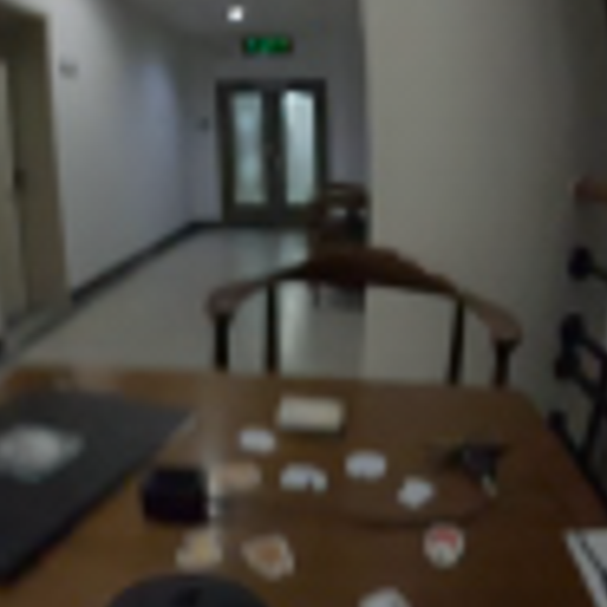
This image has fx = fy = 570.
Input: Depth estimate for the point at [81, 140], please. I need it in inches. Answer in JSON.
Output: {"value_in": 148.0}
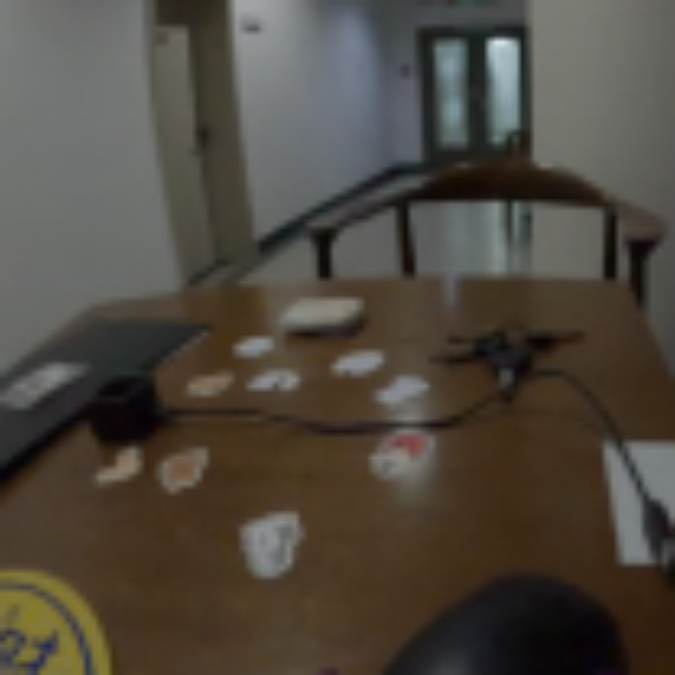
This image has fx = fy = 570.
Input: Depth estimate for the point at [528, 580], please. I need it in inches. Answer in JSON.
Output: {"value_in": 7.1}
